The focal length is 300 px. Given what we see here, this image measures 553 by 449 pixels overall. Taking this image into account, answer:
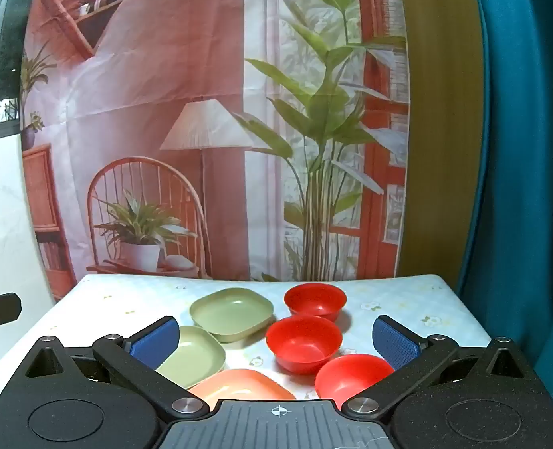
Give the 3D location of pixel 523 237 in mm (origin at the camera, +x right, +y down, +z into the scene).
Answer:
(517, 14, 465)

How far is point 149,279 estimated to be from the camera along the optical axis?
74.4cm

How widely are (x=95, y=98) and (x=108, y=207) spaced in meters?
0.335

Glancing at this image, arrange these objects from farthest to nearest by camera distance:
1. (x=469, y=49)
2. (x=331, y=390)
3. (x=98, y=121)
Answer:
(x=98, y=121), (x=469, y=49), (x=331, y=390)

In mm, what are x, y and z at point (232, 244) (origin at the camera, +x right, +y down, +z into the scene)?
(-117, 54, 796)

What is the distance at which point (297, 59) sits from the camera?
2.047ft

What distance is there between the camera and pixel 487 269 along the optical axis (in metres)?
0.601

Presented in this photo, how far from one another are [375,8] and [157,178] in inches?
28.22

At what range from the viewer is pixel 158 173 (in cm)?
74.8

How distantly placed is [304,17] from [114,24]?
1.747 feet

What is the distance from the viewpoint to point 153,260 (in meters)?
0.836

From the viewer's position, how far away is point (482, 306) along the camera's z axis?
0.593 metres

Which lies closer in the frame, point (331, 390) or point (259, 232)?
point (331, 390)

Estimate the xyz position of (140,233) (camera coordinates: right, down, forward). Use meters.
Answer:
(-0.400, 0.022, 0.813)

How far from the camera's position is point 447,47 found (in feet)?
1.874

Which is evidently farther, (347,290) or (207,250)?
(207,250)

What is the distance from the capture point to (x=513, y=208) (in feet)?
1.676

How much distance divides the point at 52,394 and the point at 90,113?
906mm

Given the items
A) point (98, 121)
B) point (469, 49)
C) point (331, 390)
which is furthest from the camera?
point (98, 121)

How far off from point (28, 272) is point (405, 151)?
1383mm

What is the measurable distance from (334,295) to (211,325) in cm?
25.3

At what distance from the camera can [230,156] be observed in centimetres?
71.6

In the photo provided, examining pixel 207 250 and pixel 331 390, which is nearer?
pixel 331 390
